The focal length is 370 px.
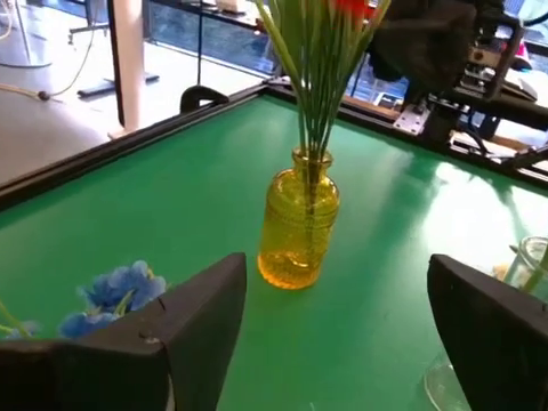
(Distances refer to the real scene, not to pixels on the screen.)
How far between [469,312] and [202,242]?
1.129ft

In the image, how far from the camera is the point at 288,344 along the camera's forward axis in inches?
12.36

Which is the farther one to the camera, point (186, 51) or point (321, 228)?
point (186, 51)

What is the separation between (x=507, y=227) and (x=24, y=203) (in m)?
0.624

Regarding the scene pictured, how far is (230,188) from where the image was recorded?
1.628 ft

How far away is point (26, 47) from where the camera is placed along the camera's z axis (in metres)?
3.486

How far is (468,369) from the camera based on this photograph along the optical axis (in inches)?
3.19

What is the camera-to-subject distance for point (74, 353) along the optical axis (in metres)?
0.040

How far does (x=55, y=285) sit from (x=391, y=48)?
35.8 centimetres

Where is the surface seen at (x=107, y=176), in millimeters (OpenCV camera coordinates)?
(-205, -36, 477)

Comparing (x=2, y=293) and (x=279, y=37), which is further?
(x=2, y=293)

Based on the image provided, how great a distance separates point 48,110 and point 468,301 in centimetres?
311.7

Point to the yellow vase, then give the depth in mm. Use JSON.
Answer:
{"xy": [300, 223], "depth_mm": 320}

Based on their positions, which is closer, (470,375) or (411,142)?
(470,375)

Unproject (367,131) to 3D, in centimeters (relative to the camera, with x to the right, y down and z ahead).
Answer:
(19.1, -15.1, 74.6)

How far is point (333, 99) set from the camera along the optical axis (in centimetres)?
26.7

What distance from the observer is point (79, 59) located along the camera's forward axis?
11.587ft

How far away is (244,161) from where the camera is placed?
0.561 meters
